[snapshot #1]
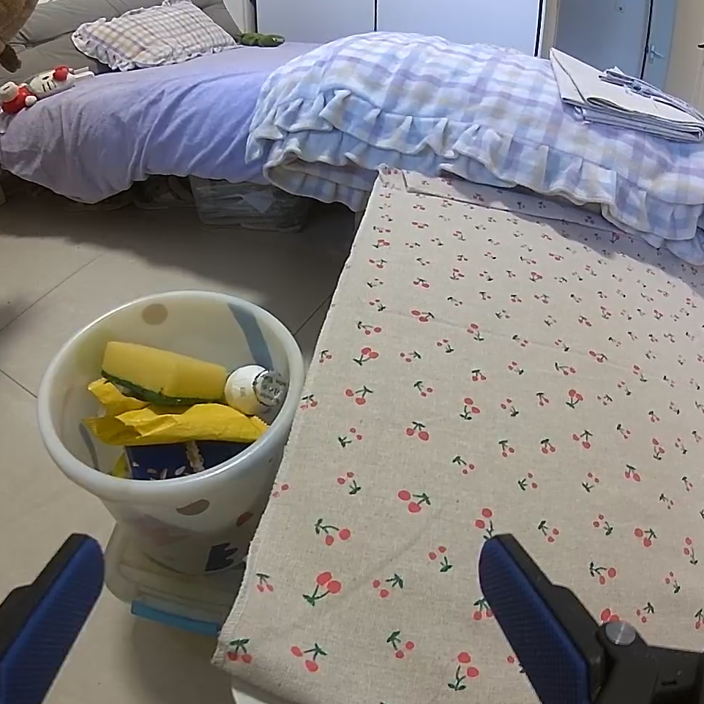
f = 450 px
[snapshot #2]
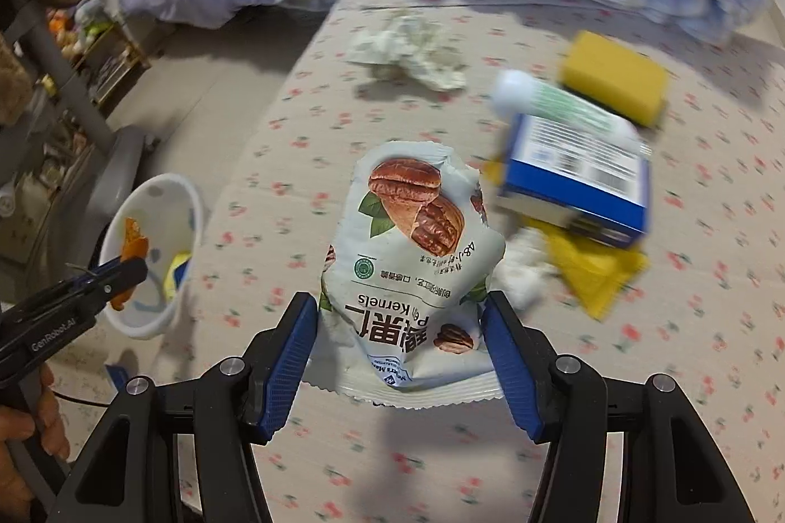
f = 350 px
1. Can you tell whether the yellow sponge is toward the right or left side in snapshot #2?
right
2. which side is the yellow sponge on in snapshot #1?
left
